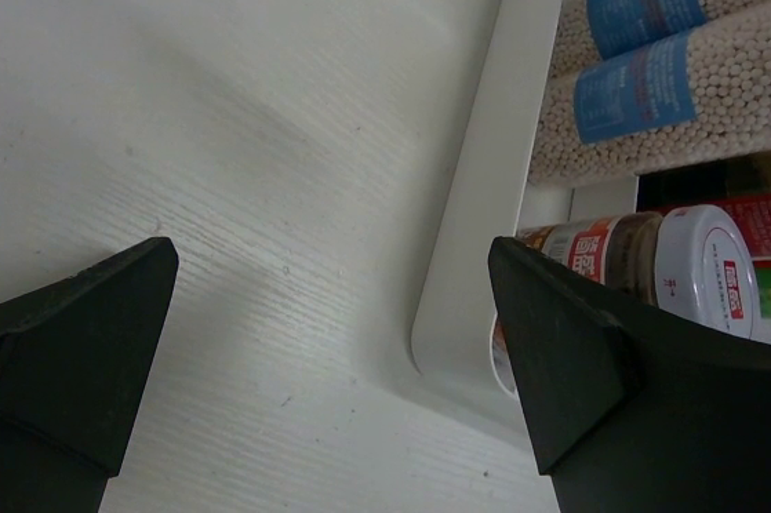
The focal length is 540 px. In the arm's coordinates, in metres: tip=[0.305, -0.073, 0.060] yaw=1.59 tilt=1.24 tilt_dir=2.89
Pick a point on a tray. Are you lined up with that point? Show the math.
Tray: pixel (484, 175)
Going straight down, the gripper lands at: (245, 266)
Error right in the picture ≈ 0.102 m
Error up in the picture ≈ 0.045 m
Picture right, in the arm's axes = (cos(yaw), sin(yaw)) = (cos(1.59), sin(1.59)) = (-0.019, 1.000)
Picture up, in the arm's axes = (-sin(yaw), cos(yaw)) = (-1.000, -0.019)
Move = error right · picture right + error up · picture up = 0.102 · (-0.019, 1.000) + 0.045 · (-1.000, -0.019) = (-0.047, 0.101) m
Target = tip + move = (0.305, -0.073) + (-0.047, 0.101) = (0.258, 0.028) m
Distance to move = √((-0.047)² + 0.101²) = 0.111 m
Lined up (within 0.02 m)? 0.111 ≥ 0.02, so no
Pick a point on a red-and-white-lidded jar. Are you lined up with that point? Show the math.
Red-and-white-lidded jar: pixel (668, 264)
Going straight down, the gripper lands at: (245, 266)
Error right in the picture ≈ 0.110 m
Error up in the picture ≈ 0.000 m
Picture right, in the arm's axes = (cos(yaw), sin(yaw)) = (cos(1.59), sin(1.59)) = (-0.019, 1.000)
Picture up, in the arm's axes = (-sin(yaw), cos(yaw)) = (-1.000, -0.019)
Move = error right · picture right + error up · picture up = 0.110 · (-0.019, 1.000) + 0.000 · (-1.000, -0.019) = (-0.002, 0.110) m
Target = tip + move = (0.305, -0.073) + (-0.002, 0.110) = (0.303, 0.037) m
Distance to move = √((-0.002)² + 0.110²) = 0.110 m
Lined up (within 0.02 m)? 0.110 ≥ 0.02, so no
